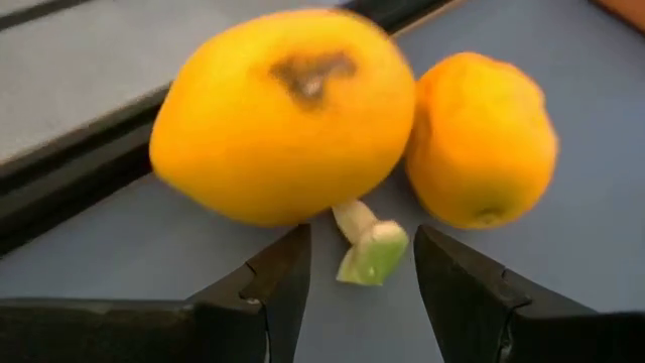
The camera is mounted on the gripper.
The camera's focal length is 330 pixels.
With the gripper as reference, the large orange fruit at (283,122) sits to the left.
